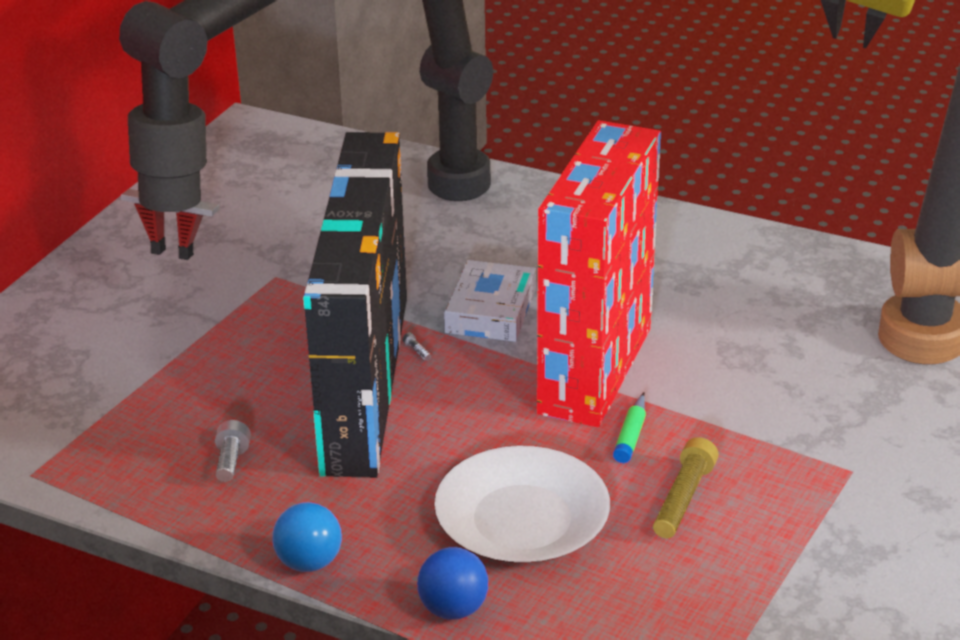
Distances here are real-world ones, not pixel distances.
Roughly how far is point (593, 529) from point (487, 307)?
0.329 metres

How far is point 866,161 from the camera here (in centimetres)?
326.8

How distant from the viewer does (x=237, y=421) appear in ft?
5.052

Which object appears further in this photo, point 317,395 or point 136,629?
point 136,629

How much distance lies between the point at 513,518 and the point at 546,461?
0.226 feet

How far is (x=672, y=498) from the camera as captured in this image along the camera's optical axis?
1.455 metres

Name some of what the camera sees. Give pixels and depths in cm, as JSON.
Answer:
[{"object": "bolt", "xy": [685, 484], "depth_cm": 146.8}, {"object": "marker", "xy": [630, 431], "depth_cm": 154.1}]

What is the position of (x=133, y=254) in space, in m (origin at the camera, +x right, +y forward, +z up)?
(-0.368, 1.826, 0.070)

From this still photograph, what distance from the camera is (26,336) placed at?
1705mm

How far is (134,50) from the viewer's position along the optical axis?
154.0 centimetres

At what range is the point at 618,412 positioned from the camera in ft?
5.218

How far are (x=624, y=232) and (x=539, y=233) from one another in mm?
86

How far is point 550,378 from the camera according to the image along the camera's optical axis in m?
1.560

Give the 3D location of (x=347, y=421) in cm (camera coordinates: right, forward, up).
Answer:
(-11.4, 148.3, -8.8)

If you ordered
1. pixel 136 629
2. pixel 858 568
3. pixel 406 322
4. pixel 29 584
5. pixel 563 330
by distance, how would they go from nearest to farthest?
pixel 858 568
pixel 563 330
pixel 406 322
pixel 29 584
pixel 136 629

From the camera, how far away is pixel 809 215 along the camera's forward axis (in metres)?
3.112

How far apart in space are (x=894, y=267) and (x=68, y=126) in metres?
0.859

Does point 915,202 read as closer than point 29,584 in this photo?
No
